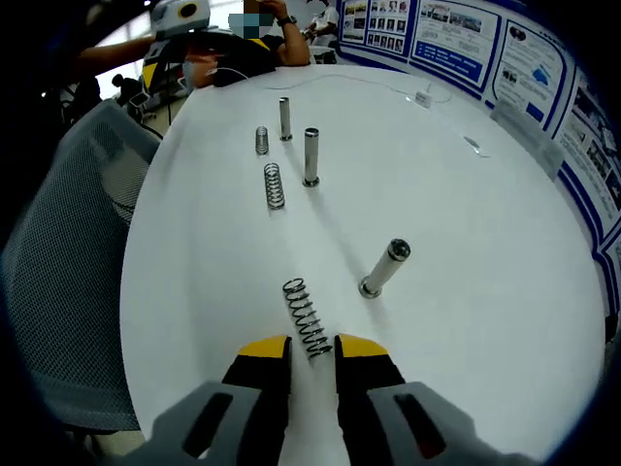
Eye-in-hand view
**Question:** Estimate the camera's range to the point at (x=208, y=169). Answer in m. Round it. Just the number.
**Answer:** 0.21

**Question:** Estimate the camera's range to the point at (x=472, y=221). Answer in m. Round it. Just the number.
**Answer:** 0.18

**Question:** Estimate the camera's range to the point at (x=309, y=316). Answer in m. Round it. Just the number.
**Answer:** 0.13

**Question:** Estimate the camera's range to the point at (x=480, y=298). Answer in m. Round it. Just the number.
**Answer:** 0.13

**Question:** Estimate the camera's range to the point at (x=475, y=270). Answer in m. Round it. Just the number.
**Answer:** 0.15

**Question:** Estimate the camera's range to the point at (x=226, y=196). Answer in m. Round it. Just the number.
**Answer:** 0.19

